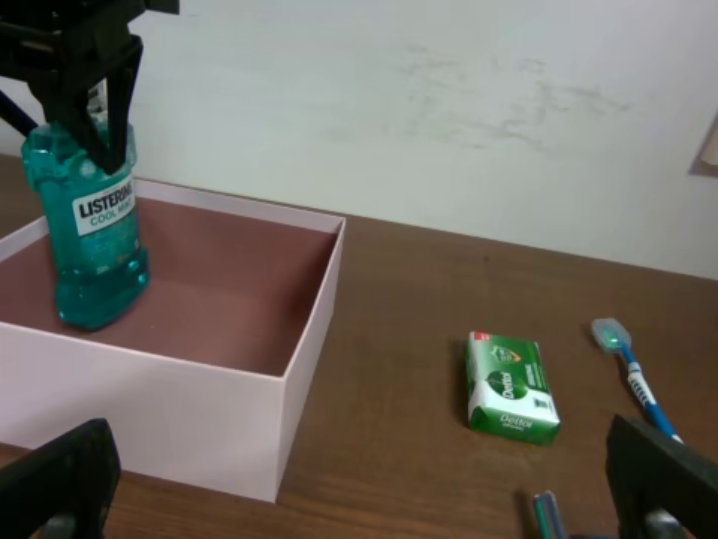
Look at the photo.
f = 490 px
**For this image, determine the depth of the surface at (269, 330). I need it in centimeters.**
Roughly 39.4 centimeters from the viewpoint.

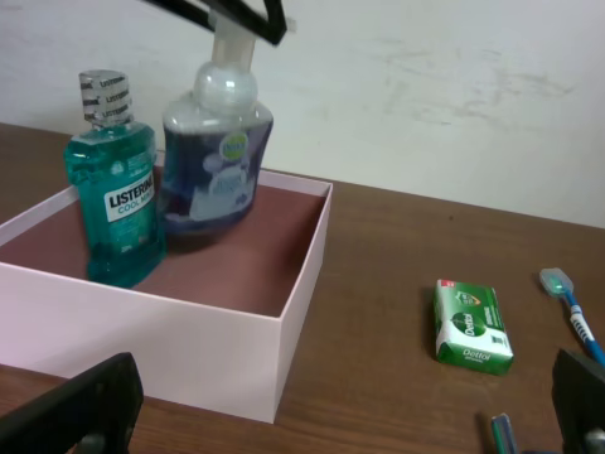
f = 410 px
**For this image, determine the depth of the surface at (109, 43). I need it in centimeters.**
Roughly 59.6 centimeters from the viewpoint.

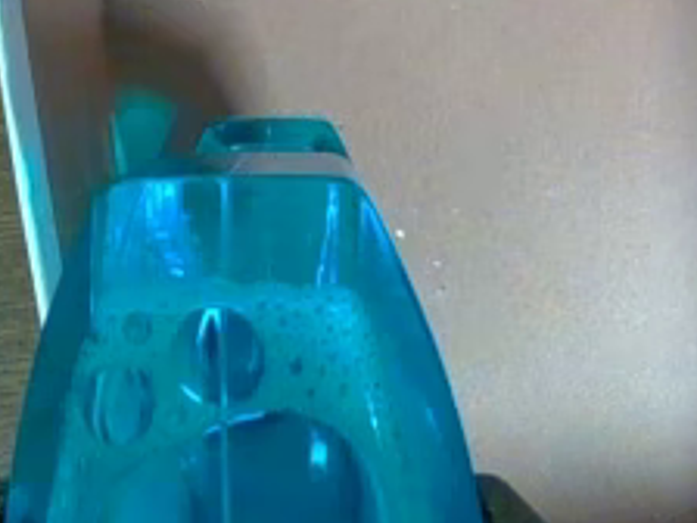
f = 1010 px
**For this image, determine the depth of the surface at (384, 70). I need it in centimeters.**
Roughly 22.1 centimeters from the viewpoint.

